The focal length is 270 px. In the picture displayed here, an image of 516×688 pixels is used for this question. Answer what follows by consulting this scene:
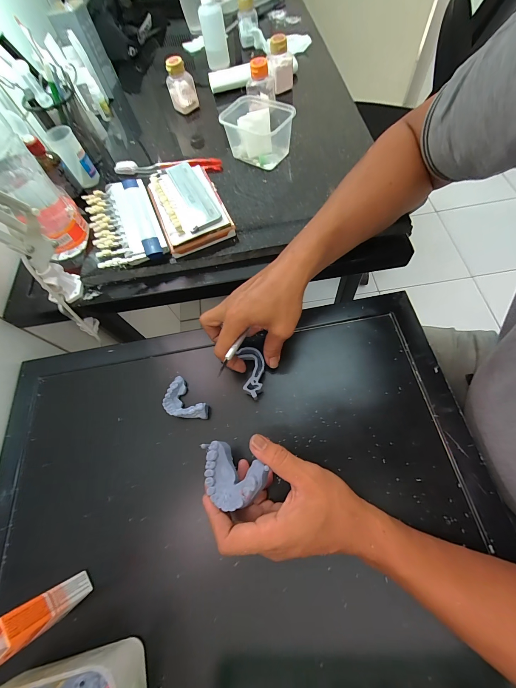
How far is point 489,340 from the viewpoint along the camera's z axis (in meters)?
0.477

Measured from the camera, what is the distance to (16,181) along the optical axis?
385mm

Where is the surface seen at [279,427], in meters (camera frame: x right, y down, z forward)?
(0.027, 0.108, 0.347)

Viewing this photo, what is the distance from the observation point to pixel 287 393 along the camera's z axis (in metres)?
0.362

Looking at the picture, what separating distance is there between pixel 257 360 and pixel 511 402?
0.926 ft

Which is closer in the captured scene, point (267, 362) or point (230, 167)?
point (267, 362)

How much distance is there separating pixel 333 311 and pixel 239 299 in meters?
0.163

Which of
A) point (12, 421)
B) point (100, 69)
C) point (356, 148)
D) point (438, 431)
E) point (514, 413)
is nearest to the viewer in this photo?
point (514, 413)

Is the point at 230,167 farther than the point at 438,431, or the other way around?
the point at 230,167

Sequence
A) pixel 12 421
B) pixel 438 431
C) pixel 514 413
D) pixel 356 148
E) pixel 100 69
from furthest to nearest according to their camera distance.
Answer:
pixel 100 69, pixel 356 148, pixel 12 421, pixel 438 431, pixel 514 413

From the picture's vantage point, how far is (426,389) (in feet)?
1.131

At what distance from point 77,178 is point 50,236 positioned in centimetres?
17.7

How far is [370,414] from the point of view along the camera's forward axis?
34.3 centimetres

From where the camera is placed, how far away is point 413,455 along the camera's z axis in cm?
31.9

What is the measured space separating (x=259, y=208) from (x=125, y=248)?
8.02 inches

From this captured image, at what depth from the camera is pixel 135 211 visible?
1.365 ft

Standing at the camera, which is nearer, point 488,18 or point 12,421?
point 12,421

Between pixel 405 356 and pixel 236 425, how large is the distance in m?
0.247

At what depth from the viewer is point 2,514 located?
33.7cm

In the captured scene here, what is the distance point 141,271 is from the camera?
0.393 metres

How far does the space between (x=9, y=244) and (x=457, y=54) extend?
899 millimetres

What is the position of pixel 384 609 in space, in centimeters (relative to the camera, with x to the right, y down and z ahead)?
(15.1, 31.8, 32.3)

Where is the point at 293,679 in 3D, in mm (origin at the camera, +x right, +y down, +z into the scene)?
(35, 339, 274)
